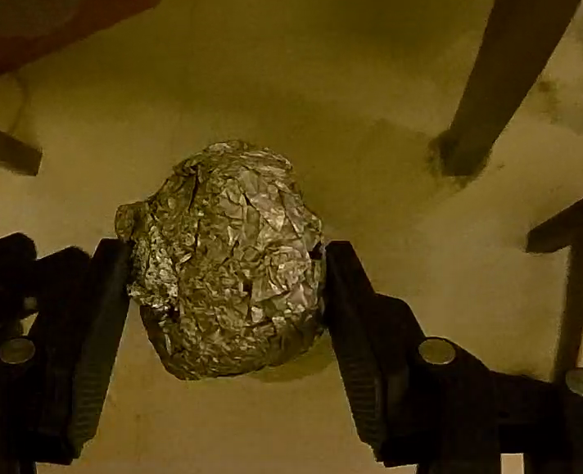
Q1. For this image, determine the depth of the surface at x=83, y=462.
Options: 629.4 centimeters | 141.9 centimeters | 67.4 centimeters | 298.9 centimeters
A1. 67.4 centimeters

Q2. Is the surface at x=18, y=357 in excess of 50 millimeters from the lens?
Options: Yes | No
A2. Yes

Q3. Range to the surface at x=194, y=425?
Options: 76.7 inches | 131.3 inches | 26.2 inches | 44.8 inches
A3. 26.2 inches

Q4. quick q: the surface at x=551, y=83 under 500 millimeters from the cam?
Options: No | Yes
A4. No

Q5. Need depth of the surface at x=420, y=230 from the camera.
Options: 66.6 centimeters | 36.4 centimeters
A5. 66.6 centimeters

